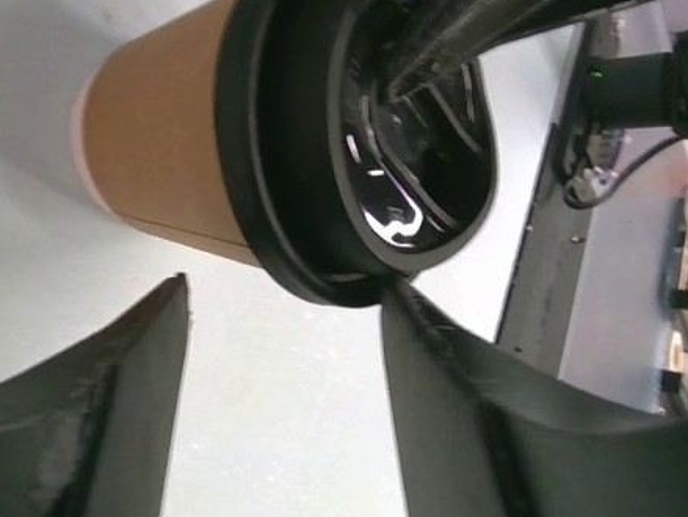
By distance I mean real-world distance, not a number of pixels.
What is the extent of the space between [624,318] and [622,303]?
19mm

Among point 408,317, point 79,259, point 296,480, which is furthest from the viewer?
point 296,480

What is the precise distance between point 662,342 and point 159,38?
81.9cm

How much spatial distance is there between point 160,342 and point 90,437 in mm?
40

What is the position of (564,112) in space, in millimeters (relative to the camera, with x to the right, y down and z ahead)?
(181, -121, 513)

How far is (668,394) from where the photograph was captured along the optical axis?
790 mm

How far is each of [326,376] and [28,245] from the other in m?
0.157

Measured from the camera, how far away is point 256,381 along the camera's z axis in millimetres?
254

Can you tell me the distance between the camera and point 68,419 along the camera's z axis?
0.069 meters

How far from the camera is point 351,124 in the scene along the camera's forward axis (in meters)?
0.130

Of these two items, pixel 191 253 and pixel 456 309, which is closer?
pixel 191 253

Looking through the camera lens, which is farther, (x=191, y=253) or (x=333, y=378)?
(x=333, y=378)

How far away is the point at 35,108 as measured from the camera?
171mm

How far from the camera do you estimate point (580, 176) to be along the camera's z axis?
1.716 ft

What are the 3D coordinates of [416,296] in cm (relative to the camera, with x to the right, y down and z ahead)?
(1.5, 0.8, 13.0)

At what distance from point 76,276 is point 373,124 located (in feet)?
0.358

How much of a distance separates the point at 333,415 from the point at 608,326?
426mm

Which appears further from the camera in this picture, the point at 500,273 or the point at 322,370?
the point at 500,273

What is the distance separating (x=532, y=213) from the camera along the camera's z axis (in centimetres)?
47.9

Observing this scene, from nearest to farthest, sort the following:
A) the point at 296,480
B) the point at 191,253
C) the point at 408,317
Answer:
the point at 408,317 → the point at 191,253 → the point at 296,480

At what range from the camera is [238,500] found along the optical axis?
0.820 ft

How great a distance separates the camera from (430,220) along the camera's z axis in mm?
155

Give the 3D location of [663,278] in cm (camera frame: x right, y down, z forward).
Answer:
(40.5, 2.3, 81.8)
